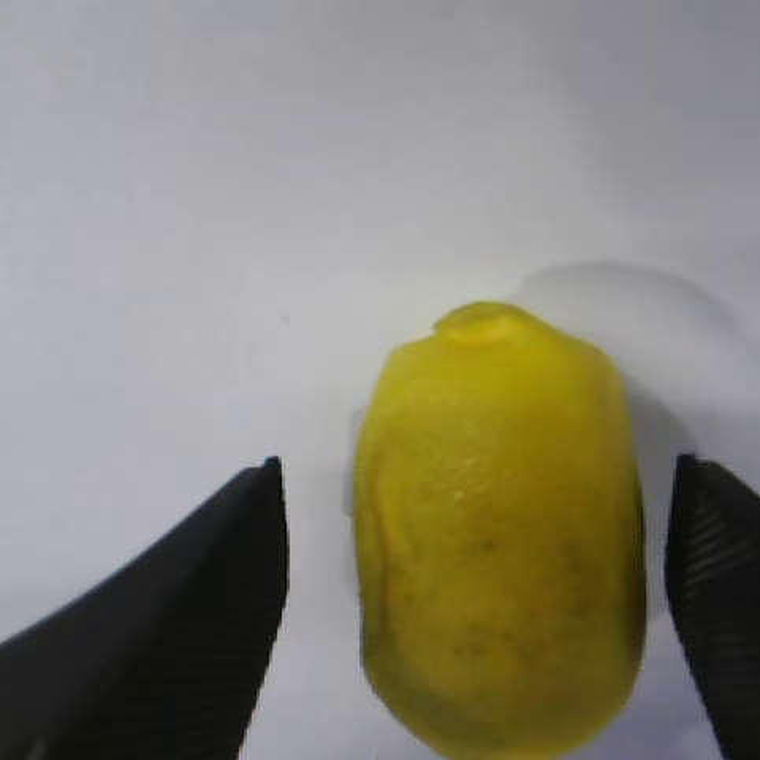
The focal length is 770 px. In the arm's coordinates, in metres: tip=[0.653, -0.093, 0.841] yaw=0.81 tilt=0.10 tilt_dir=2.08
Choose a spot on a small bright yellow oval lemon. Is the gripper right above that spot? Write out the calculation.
Small bright yellow oval lemon: pixel (496, 556)
Going straight down, the gripper lands at: (475, 513)
Error right in the picture: about 0.002 m
Error up in the picture: about 0.008 m, after correcting for the viewing angle (in raw pixels, the point is below the landing spot)
Picture right, in the arm's axes = (cos(yaw), sin(yaw)) = (cos(0.81), sin(0.81)) = (0.689, 0.724)
Picture up, in the arm's axes = (-sin(yaw), cos(yaw)) = (-0.724, 0.689)
Move = error right * picture right + error up * picture up = 0.002 * (0.689, 0.724) + 0.008 * (-0.724, 0.689) = (-0.004, 0.007) m
New position = tip + move = (0.653, -0.093) + (-0.004, 0.007) = (0.649, -0.086) m
Length of the move = sqrt((-0.004)^2 + 0.007^2) = 0.008 m
Lined up (within 0.02 m)? 0.008 < 0.02, so yes
